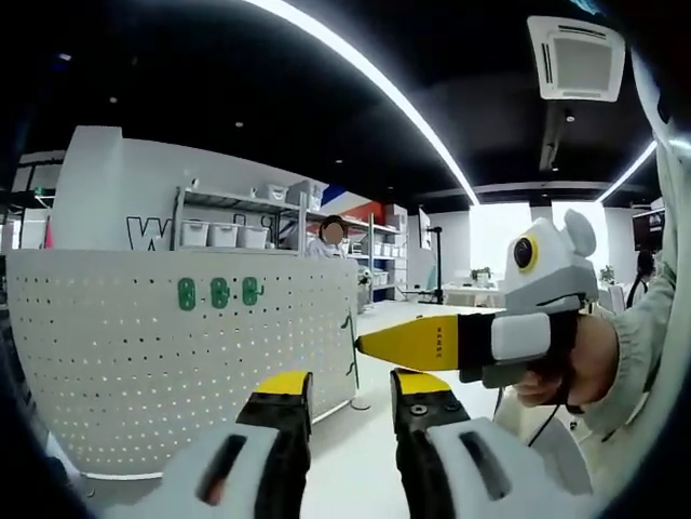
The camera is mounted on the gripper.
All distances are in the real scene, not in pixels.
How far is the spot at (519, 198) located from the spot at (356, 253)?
4.54 meters
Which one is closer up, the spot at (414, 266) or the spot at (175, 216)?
The spot at (175, 216)
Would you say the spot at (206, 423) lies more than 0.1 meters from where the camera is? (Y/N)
Y
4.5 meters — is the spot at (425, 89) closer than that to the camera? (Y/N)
Y
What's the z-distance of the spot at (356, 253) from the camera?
3.63 meters
